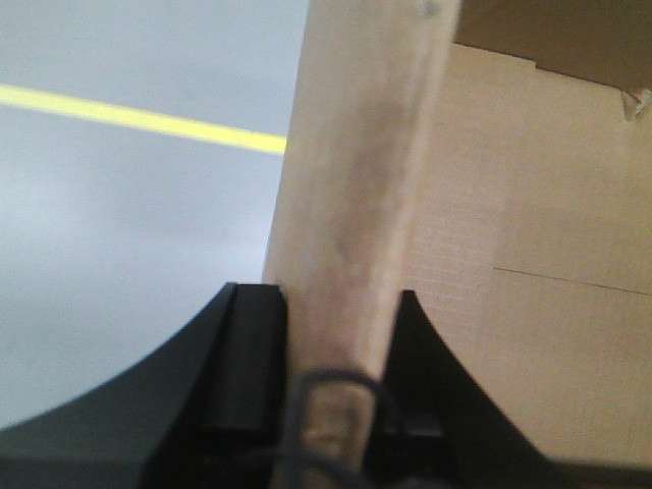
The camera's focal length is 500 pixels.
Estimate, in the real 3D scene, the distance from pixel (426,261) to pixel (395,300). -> 0.26 meters
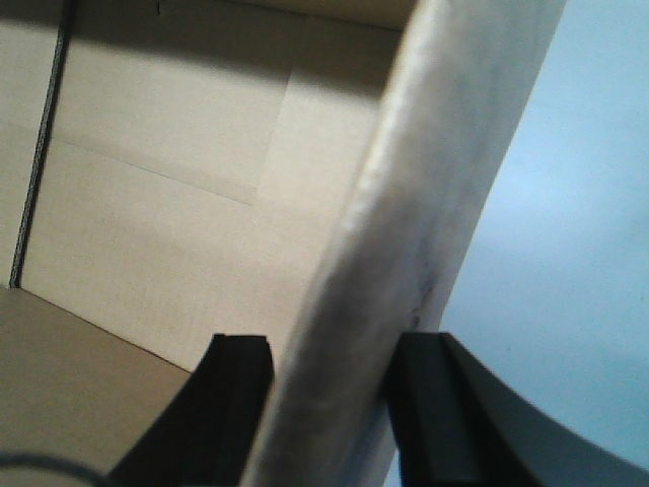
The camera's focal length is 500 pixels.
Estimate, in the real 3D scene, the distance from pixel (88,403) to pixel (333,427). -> 0.24 meters
